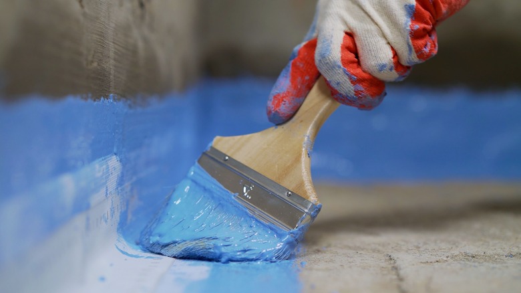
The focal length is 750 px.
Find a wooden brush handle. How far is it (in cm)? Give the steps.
Pixel: (286, 144)
Edges: (254, 169), (336, 102)
Size in the image = sqrt((336 - 254)**2 + (169 - 102)**2) = 106 px
Real size ~ 8.2 cm
Distance = focal length * real size / size in the image = 750 * 8.2 / 106 = 58.0 cm
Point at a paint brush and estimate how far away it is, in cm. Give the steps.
Pixel: (246, 194)
Edges: (167, 255), (337, 106)
Size in the image = sqrt((337 - 167)**2 + (255 - 106)**2) = 226 px
Real size ~ 16.9 cm
Distance = focal length * real size / size in the image = 750 * 16.9 / 226 = 56.1 cm
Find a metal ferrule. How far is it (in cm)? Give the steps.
Pixel: (259, 192)
Edges: (199, 157), (310, 223)
Size in the image = sqrt((310 - 199)**2 + (223 - 157)**2) = 129 px
Real size ~ 9.6 cm
Distance = focal length * real size / size in the image = 750 * 9.6 / 129 = 55.8 cm
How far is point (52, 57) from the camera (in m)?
0.445
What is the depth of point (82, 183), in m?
0.481
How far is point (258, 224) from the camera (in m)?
0.549
